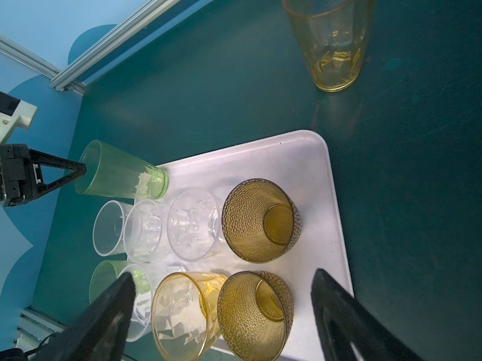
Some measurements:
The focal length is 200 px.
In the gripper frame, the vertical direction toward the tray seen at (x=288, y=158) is down.
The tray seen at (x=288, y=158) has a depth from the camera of 30.2 centimeters.
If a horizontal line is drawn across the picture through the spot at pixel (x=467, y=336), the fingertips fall above it.
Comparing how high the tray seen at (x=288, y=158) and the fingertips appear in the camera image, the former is higher.
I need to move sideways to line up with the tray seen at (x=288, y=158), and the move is 10.4 centimeters to the right.
